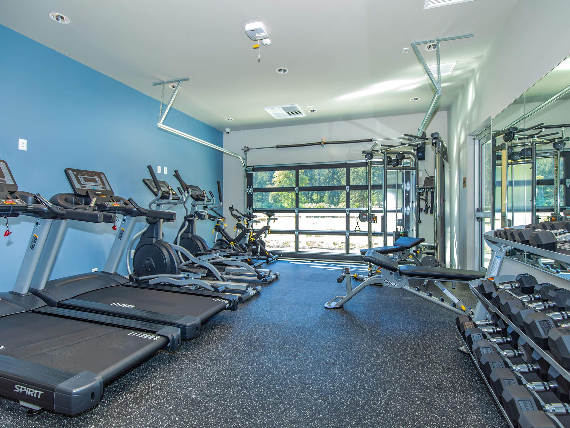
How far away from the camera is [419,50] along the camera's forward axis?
3580 millimetres

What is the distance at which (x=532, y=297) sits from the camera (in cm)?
159

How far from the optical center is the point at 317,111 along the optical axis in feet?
19.0

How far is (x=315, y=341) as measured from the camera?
8.05 feet

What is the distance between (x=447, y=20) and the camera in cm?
300

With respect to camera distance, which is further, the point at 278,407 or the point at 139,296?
the point at 139,296

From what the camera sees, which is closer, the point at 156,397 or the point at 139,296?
the point at 156,397

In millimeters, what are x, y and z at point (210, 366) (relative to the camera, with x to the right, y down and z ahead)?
(-528, 1078, 2074)

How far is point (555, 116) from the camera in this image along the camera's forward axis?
2108 millimetres

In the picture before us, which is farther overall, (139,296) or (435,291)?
(435,291)

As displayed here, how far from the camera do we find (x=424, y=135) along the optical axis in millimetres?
4538

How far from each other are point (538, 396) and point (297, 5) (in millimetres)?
3280

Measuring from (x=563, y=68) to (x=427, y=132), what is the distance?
13.1 feet

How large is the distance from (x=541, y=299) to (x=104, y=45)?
464cm

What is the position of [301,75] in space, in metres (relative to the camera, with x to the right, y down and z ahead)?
(0.24, -1.98, 4.19)

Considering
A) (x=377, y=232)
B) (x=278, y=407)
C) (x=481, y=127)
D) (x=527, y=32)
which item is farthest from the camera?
(x=377, y=232)

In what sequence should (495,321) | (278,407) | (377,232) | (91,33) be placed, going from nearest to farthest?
(278,407)
(495,321)
(91,33)
(377,232)

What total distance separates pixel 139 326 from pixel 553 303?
8.61 feet

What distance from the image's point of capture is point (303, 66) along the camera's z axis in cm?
394

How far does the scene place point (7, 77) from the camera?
308cm

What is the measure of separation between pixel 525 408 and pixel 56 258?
12.8 ft

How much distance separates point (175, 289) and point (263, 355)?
159 cm

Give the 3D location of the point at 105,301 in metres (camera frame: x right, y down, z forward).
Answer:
(-1.75, 0.86, 2.88)
